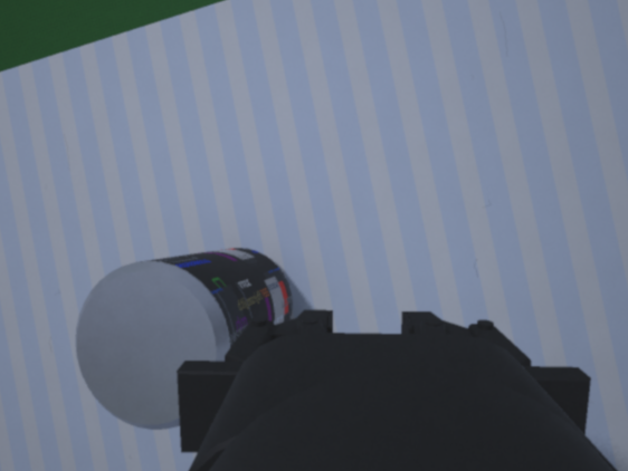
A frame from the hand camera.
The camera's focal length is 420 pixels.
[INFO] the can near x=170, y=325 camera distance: 18 cm
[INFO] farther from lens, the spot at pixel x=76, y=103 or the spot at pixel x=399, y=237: the spot at pixel x=76, y=103
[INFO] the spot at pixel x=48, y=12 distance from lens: 132 cm
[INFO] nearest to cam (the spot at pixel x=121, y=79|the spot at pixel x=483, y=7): the spot at pixel x=483, y=7
